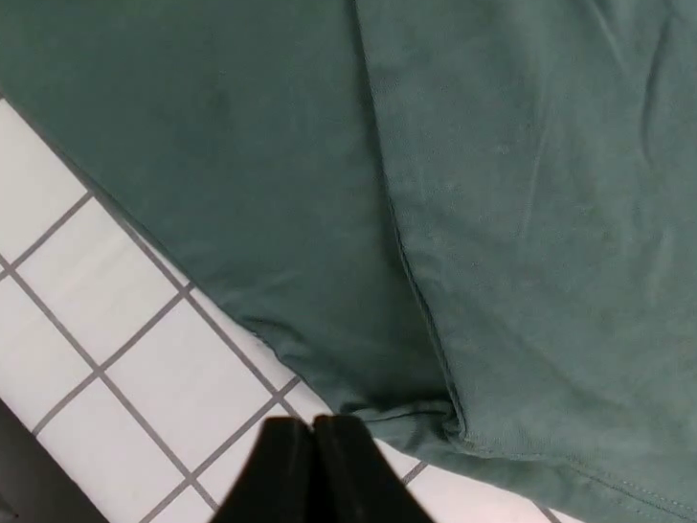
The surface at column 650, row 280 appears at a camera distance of 11 in.
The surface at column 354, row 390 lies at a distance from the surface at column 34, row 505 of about 14 in.
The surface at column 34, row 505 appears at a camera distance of 22 in.
